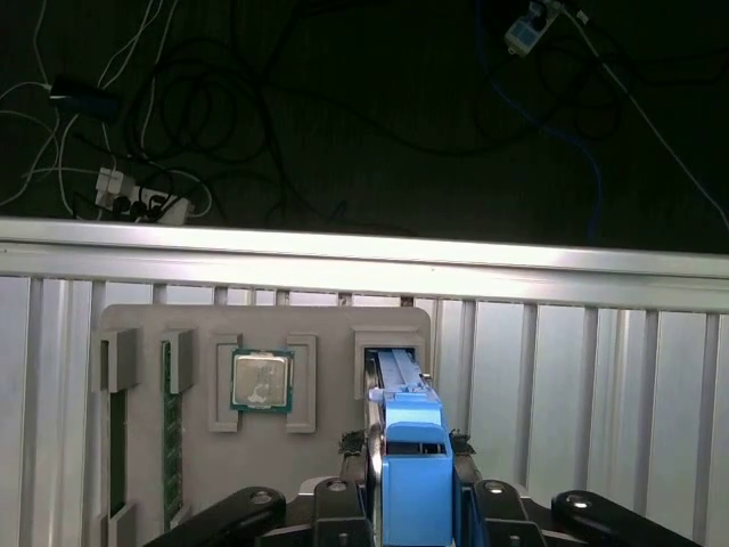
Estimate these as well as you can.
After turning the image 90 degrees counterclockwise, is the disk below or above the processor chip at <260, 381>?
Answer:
Above.
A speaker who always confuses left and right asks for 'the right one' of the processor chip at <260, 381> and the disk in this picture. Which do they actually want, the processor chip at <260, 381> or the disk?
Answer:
The processor chip.
